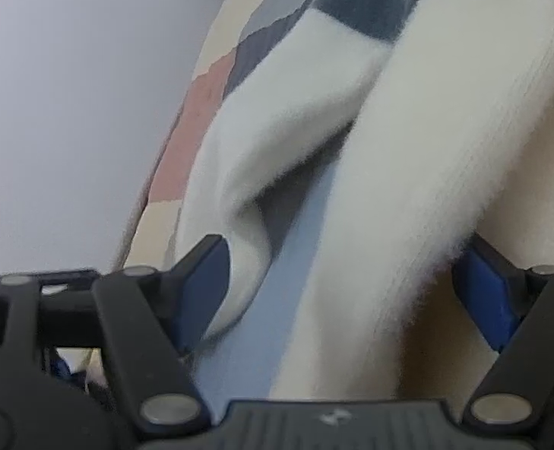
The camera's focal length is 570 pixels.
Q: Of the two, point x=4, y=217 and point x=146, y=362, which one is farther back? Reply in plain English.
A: Point x=4, y=217 is more distant.
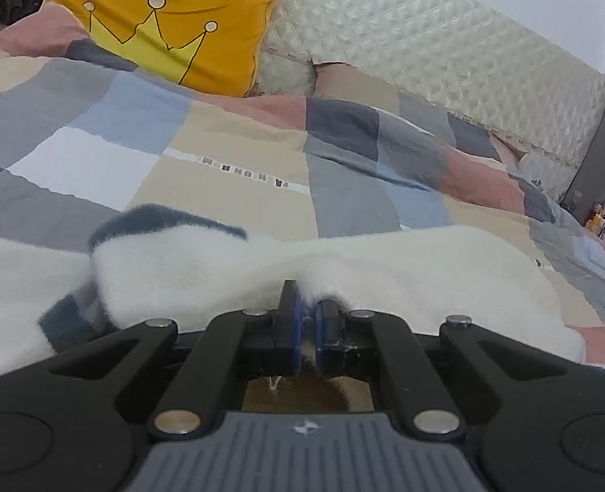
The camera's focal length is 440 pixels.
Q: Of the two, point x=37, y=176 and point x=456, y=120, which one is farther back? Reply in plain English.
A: Point x=456, y=120 is more distant.
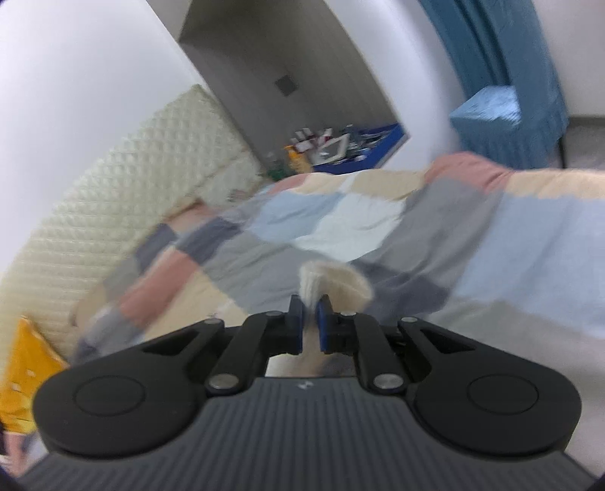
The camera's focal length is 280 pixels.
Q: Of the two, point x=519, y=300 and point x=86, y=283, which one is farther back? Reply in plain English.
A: Point x=86, y=283 is more distant.
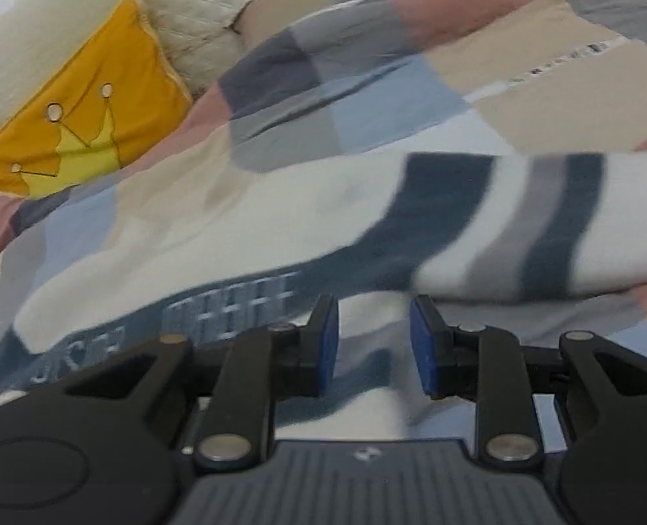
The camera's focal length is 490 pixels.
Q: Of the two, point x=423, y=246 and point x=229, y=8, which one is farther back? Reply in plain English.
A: Point x=229, y=8 is more distant.
